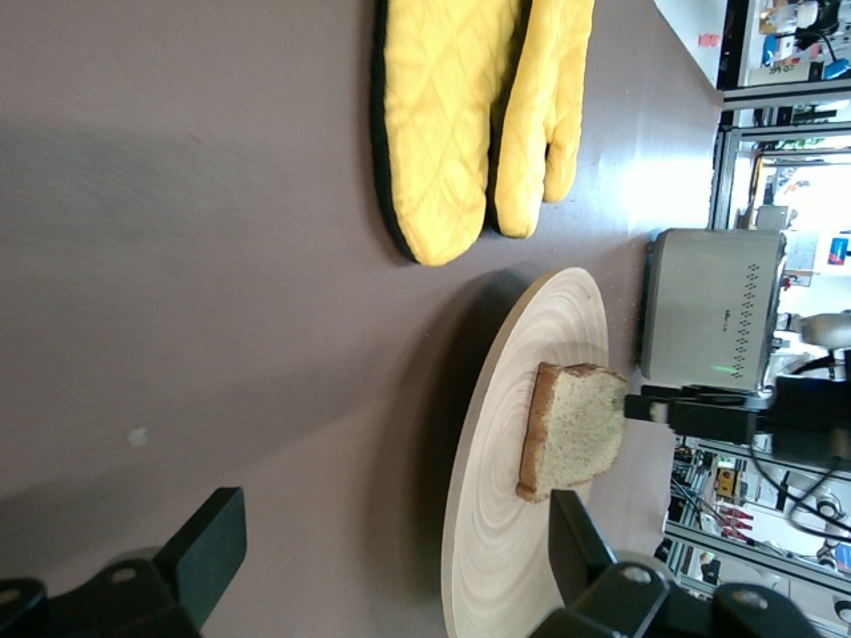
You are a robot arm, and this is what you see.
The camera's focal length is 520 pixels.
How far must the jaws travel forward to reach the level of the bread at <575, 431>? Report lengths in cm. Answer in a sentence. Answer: The approach depth from the fingertips to the bread at <575, 431> is about 28.2 cm.
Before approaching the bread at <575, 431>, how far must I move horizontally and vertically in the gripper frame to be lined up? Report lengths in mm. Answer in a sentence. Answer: The in-plane displacement from the gripper axis to the bread at <575, 431> amounts to 137 mm right and 56 mm down.
